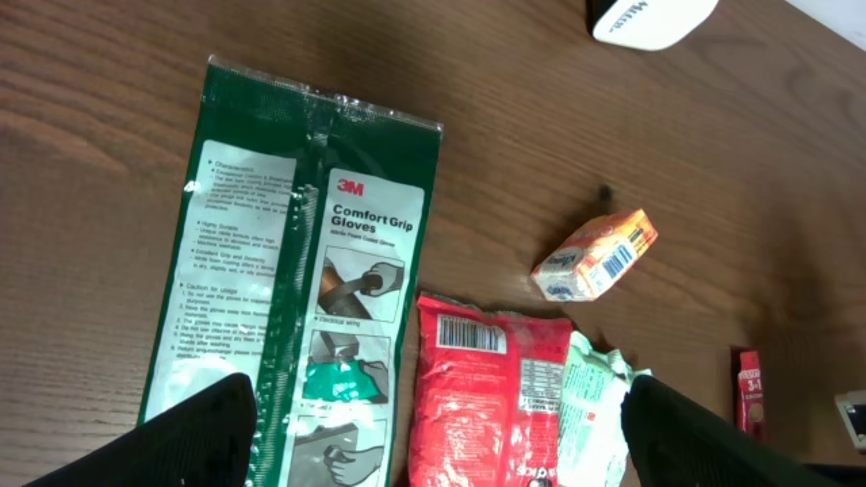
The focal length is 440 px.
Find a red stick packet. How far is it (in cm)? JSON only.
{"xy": [489, 387], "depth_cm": 26.3}
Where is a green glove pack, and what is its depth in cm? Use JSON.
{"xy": [311, 173], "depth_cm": 25.5}
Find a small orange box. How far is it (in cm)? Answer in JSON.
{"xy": [602, 249], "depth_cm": 28.0}
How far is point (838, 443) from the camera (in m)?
0.436
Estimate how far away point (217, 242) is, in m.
0.236
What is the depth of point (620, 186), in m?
0.358
